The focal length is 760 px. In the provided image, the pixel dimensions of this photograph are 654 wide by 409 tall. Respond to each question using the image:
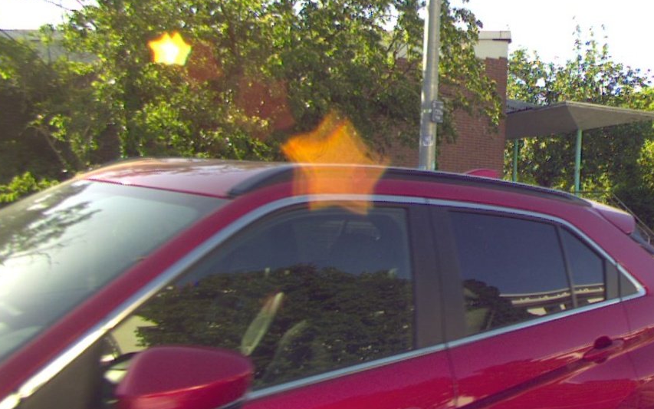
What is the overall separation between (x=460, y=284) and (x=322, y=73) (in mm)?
10077

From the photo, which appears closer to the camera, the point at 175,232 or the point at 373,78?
the point at 175,232

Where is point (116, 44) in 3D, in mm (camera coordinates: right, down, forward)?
(-2796, -2082, 11104)

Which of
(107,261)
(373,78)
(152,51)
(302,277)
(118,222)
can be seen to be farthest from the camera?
(373,78)

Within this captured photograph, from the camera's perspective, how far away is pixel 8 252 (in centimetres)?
194

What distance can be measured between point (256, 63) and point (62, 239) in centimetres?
953

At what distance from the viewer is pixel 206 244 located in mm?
1816

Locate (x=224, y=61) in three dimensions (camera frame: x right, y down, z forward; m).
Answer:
(-1.44, -2.01, 11.65)

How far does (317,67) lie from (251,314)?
10.2 metres

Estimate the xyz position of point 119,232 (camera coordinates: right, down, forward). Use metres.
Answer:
(-0.48, 0.07, 1.93)

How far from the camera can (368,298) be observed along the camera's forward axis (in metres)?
3.75

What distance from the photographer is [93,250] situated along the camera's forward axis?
74.5 inches

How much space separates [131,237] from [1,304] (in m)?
0.30

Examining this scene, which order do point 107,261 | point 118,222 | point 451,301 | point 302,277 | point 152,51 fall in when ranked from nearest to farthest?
point 107,261, point 118,222, point 302,277, point 451,301, point 152,51

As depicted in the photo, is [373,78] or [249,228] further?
[373,78]

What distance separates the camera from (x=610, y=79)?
31909mm

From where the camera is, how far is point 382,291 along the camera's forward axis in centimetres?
371

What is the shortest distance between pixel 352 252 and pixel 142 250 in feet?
1.78

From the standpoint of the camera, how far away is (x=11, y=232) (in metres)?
2.14

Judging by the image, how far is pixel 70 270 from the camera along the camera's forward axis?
5.88 ft

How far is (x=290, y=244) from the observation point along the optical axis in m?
1.99

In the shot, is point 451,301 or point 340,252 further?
point 451,301

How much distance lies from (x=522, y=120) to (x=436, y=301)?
61.2 ft
